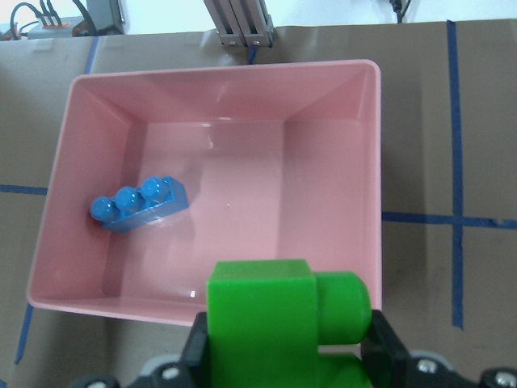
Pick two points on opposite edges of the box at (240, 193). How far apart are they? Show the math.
True span ≈ 32.3 cm
Opposite edges: (46, 204), (380, 186)
Span in pixels = √((380 − 46)² + (204 − 186)²) = 334 px
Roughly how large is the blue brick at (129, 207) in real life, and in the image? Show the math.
True span ≈ 10.2 cm
Opposite edges: (97, 219), (184, 187)
Span in pixels = √((184 − 97)² + (219 − 187)²) = 93 px
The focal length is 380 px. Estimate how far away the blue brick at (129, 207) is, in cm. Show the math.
Distance = focal length × true span / span in pixels = 380 × 10.2 / 93 = 41.7 cm
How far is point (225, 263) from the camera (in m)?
0.158
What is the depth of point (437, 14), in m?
0.516
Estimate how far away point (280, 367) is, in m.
0.131
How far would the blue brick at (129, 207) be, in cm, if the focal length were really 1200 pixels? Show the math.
Distance = focal length × true span / span in pixels = 1200 × 10.2 / 93 = 131.6 cm
